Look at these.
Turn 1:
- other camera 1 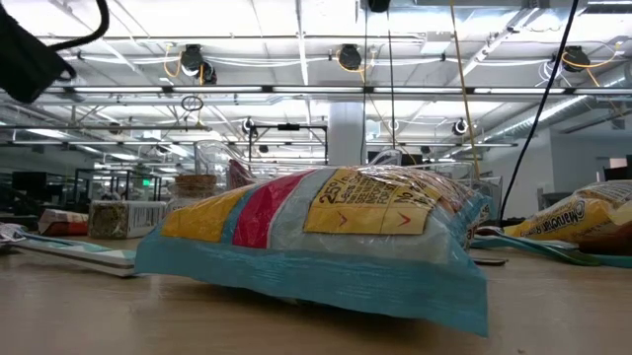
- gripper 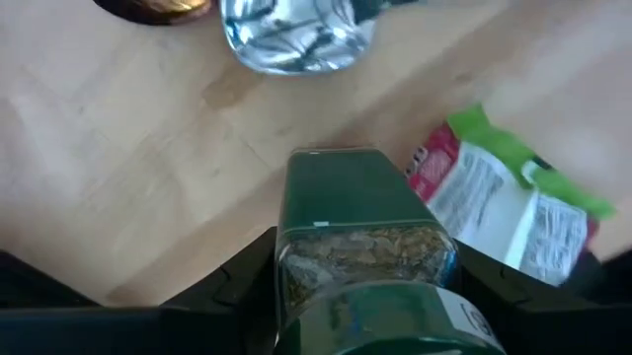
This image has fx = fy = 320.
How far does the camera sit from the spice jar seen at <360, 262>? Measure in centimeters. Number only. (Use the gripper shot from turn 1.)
6.7
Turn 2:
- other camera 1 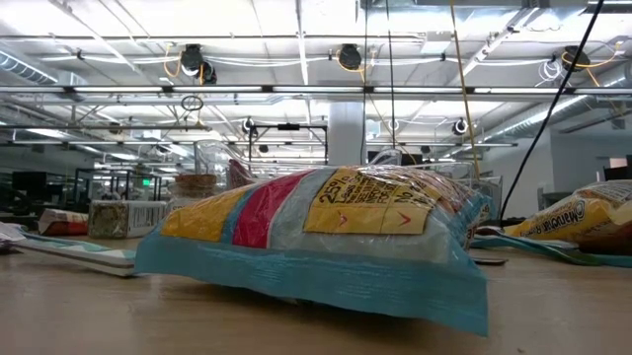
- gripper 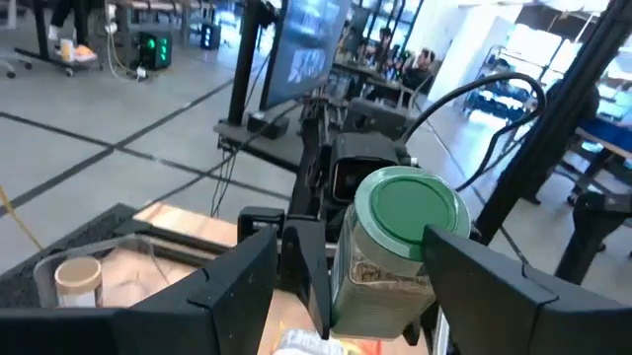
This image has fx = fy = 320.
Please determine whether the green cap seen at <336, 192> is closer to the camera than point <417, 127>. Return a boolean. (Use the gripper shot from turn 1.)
true
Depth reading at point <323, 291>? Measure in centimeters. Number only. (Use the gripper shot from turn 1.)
6.5
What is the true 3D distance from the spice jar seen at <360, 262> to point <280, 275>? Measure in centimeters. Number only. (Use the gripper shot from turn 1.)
1.7
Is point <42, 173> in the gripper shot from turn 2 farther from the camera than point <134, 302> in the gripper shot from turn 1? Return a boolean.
true
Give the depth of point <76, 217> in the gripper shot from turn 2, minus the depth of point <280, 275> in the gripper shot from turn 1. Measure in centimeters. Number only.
163.4
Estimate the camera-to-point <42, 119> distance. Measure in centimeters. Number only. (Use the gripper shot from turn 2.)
226.1
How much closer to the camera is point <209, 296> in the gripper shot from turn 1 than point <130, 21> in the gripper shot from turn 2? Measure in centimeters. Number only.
325.5
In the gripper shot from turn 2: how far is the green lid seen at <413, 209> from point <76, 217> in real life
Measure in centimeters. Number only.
208.2
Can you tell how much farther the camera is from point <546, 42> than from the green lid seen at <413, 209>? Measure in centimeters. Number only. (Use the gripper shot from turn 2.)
360.7
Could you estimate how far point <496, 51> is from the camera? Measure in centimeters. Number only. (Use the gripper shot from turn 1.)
12.6
